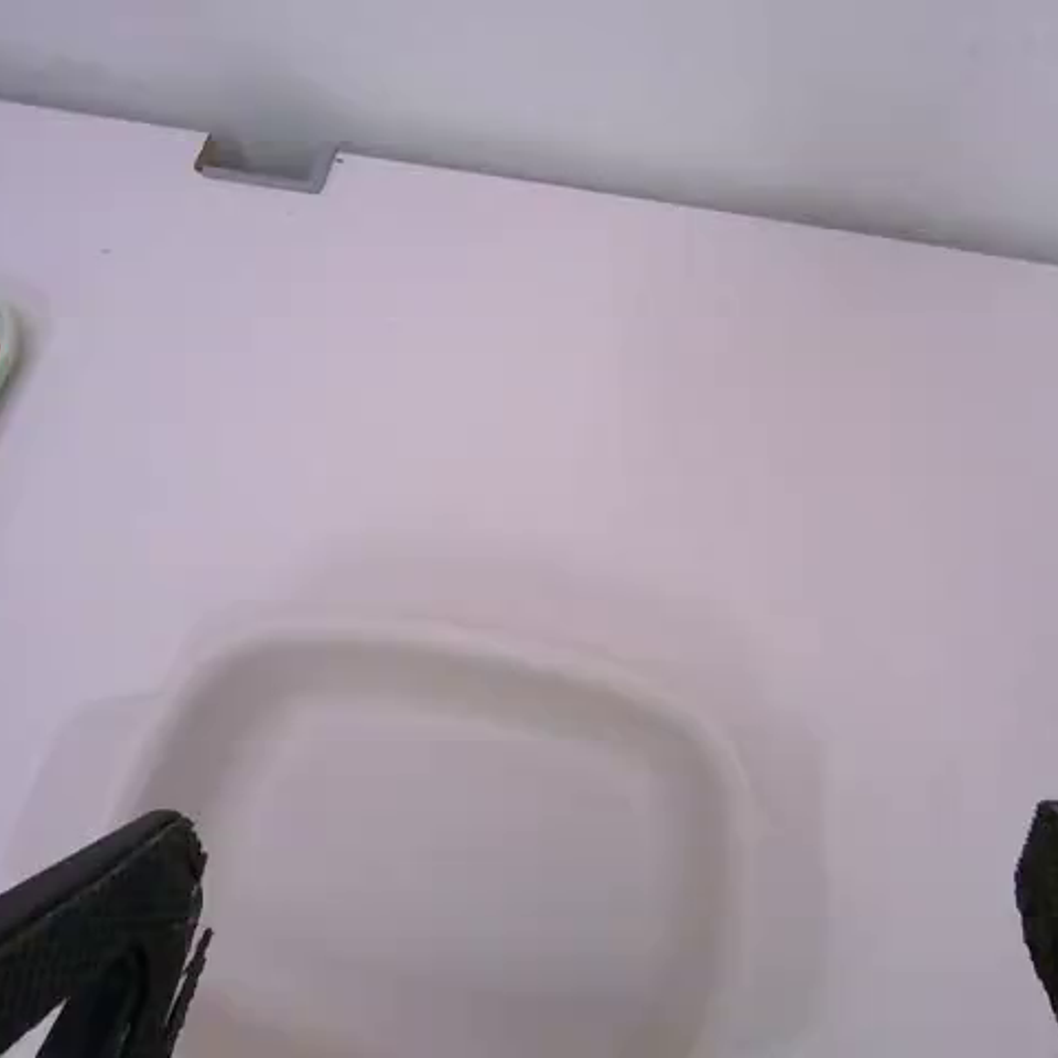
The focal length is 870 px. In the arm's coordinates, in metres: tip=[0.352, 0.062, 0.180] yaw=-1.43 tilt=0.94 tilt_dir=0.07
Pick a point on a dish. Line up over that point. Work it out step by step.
Dish: pixel (457, 816)
Going straight down, the gripper lands at: (556, 949)
Error right in the picture ≈ -0.036 m
Error up in the picture ≈ 0.041 m
Picture right, in the arm's axes = (cos(yaw), sin(yaw)) = (cos(-1.43), sin(-1.43)) = (0.140, -0.990)
Picture up, in the arm's axes = (-sin(yaw), cos(yaw)) = (0.990, 0.140)
Move = error right × picture right + error up × picture up = -0.036 × (0.140, -0.990) + 0.041 × (0.990, 0.140) = (0.036, 0.041) m
Target = tip + move = (0.352, 0.062) + (0.036, 0.041) = (0.388, 0.103) m
Length of the move = √(0.036² + 0.041²) = 0.055 m
Lined up to begin with (within 0.02 m)? 0.055 ≥ 0.02, so no
